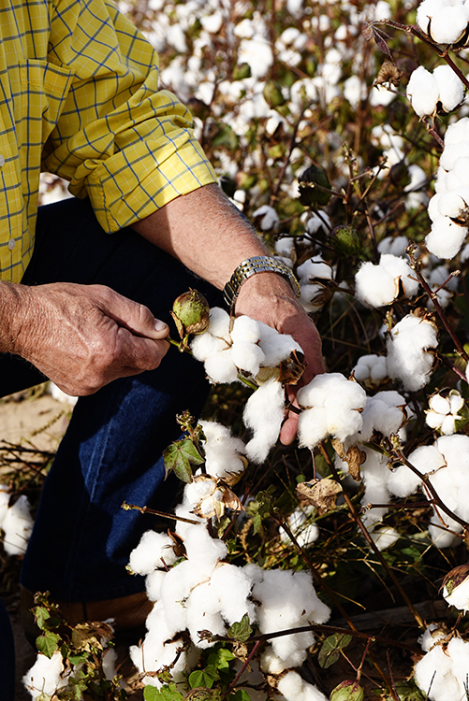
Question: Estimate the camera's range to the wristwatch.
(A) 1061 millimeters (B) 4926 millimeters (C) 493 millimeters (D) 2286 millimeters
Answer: A

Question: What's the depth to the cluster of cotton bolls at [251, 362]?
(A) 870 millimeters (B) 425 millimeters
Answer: A

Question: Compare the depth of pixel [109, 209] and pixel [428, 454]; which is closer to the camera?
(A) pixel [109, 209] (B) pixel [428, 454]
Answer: B

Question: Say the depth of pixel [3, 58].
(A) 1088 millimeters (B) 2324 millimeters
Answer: A

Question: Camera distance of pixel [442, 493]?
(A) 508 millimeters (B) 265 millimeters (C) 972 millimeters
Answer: C

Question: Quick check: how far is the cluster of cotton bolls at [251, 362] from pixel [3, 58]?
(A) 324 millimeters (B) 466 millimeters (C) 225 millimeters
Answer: B

